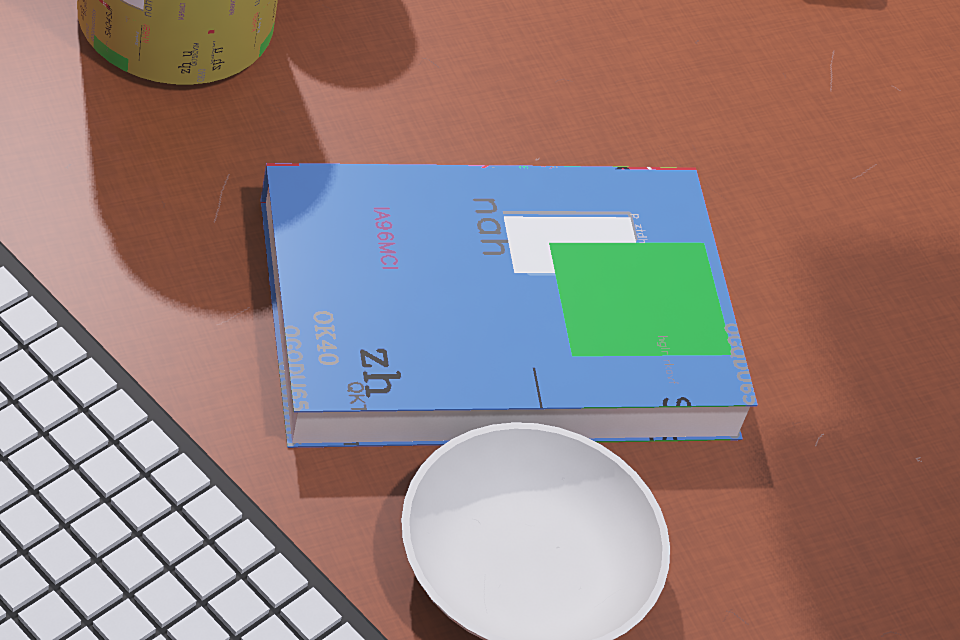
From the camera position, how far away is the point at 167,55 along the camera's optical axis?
1.004 m

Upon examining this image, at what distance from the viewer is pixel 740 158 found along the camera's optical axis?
1.058 meters

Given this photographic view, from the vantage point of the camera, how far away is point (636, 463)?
3.082ft

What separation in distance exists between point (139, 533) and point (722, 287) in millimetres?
272

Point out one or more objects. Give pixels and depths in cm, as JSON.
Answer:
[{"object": "bowl", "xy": [535, 535], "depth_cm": 90.4}]

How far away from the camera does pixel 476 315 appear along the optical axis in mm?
941

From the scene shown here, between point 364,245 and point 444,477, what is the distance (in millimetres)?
112

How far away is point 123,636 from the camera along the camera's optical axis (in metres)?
0.830

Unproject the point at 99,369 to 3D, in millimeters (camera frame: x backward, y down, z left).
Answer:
(-902, 19, 149)

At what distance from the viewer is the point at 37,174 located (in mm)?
980

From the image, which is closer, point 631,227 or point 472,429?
point 472,429

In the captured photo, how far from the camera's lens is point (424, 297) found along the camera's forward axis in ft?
3.091

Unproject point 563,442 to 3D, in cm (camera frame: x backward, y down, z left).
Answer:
(-91.4, 4.9, -3.3)

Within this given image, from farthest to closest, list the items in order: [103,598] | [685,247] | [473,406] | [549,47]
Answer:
[549,47], [685,247], [473,406], [103,598]

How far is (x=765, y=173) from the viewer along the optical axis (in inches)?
41.54

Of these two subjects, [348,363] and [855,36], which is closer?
[348,363]

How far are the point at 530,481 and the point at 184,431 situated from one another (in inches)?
5.44

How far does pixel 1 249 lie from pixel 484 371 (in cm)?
20.2
